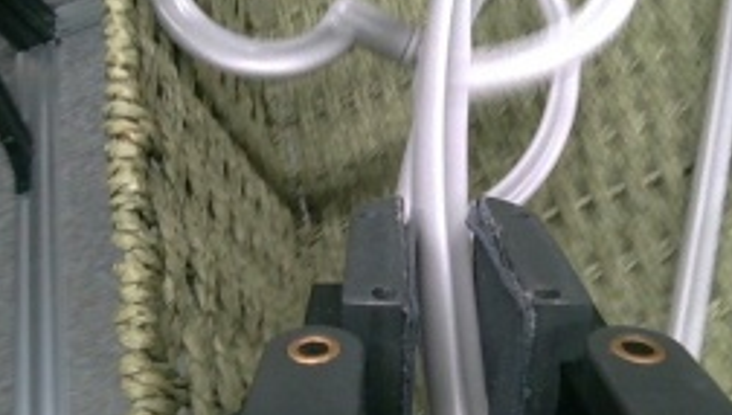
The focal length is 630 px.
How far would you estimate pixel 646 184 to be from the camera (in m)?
0.213

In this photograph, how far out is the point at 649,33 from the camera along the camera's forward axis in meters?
0.235

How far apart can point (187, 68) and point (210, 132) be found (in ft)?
0.061

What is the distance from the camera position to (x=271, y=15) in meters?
0.285

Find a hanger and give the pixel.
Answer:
(442,129)

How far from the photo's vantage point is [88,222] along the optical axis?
1066mm

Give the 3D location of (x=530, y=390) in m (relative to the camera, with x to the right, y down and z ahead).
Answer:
(0.020, 0.022, 0.077)

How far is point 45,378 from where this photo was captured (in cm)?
96.6

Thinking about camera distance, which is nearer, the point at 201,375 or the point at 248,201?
the point at 201,375

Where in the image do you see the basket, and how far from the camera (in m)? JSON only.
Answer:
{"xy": [196, 216], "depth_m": 0.140}

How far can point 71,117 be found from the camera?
3.857 feet

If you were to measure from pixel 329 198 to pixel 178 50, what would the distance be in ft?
0.289

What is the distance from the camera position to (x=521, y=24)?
0.825ft

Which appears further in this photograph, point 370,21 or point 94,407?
point 94,407

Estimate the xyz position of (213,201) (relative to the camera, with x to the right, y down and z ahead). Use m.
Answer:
(-0.038, -0.001, 0.156)

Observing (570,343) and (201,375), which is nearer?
(570,343)

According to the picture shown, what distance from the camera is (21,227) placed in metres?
1.099

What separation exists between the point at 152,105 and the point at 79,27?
129.3 cm

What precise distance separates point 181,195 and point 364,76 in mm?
138
